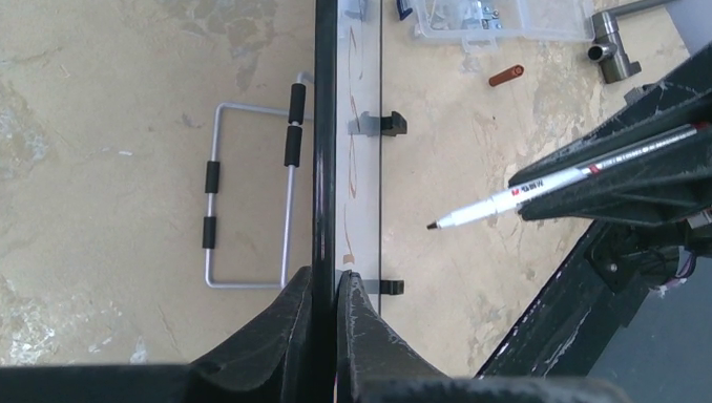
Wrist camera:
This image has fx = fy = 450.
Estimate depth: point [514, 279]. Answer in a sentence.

The depth is 49.6 centimeters.

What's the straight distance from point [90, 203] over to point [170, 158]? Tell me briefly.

Looks like 6.6 centimeters.

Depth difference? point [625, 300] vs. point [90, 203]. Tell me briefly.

Roughly 22.4 centimeters.

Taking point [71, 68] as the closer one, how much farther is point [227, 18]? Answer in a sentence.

That's about 5.0 centimeters.

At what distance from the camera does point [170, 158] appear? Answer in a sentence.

Its depth is about 35.9 centimeters.

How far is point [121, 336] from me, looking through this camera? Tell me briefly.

Around 33.6 centimeters.

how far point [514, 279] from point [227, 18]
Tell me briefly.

Just about 39.0 centimeters.

